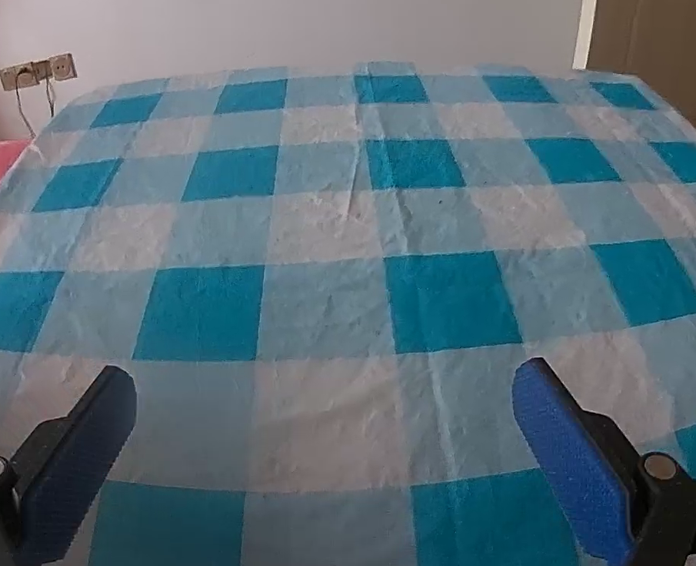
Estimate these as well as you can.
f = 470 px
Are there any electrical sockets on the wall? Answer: Yes, there are sockets on the wall at the left.
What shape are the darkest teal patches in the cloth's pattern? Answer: Roughly square
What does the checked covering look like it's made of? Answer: It looks like a thin, creased plastic or fabric sheet.
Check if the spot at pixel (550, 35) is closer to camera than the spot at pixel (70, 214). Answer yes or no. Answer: No.
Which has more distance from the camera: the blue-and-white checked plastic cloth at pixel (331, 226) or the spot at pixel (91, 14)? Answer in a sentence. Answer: Between the spot at pixel (91, 14) and the blue-and-white checked plastic cloth at pixel (331, 226), the one lying at greater depth is the spot at pixel (91, 14).
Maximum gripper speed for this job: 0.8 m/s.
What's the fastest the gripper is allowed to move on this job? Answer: 0.8 m/s
